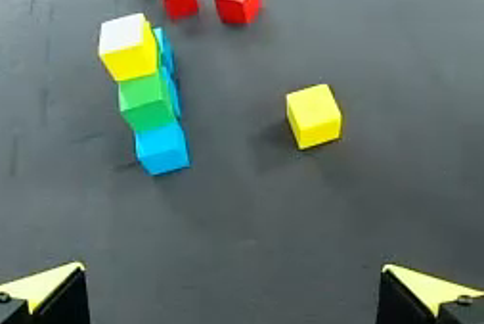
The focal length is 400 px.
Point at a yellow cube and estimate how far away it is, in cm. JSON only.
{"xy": [312, 110], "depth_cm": 27.4}
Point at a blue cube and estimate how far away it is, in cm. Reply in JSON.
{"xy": [163, 144], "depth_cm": 27.6}
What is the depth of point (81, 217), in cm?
29.2
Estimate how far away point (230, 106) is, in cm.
32.1
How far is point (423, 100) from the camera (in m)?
0.293
